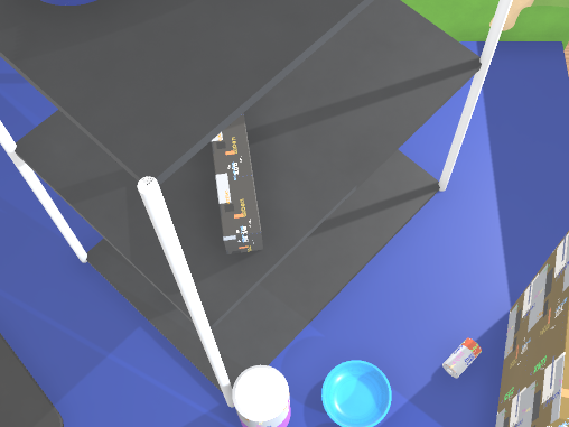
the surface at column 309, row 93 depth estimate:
33.8 inches
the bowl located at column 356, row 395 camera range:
40.0 inches
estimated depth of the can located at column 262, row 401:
35.4 inches
